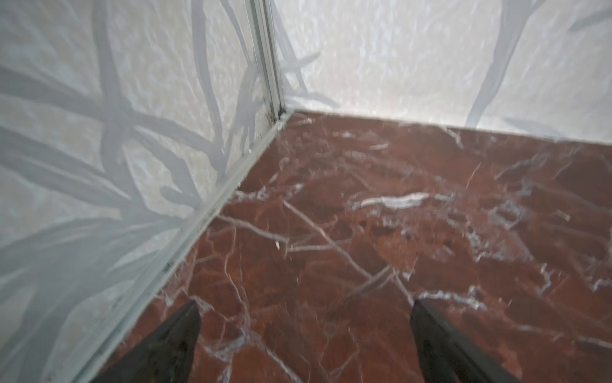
the depth at point <121, 243>, in inches? Round it. Say it as you would aloud.
=> Ten inches
How far would I have to move to get from point <124, 128> to point <548, 259> in a straight line, in inches? Round it. Say it as you would aloud.
=> Eighteen inches
Which one is more distant from the lens: point <548, 259> or point <124, 128>?
=> Point <124, 128>
Work out how far point <90, 65> is from the camera's viewpoint. I need it in inches. Round it. Say it as you would aloud.
=> Eight inches
Let me check the distance from point <121, 243> to point <420, 71>. I need it in inches. Round it. Say it as you would aloud.
=> Twenty inches
What is the Euclidean distance between point <358, 177> and point <314, 331>, in inches? Round it. Say it as you would aloud.
=> Eight inches
Compute the depth of point <420, 71> in camera coordinates. I need it in inches. Round it. Say it as you would aloud.
=> Fifteen inches
Estimate depth: point <358, 177>. I need it in inches. Round it. Say it as you would aloud.
=> Twelve inches
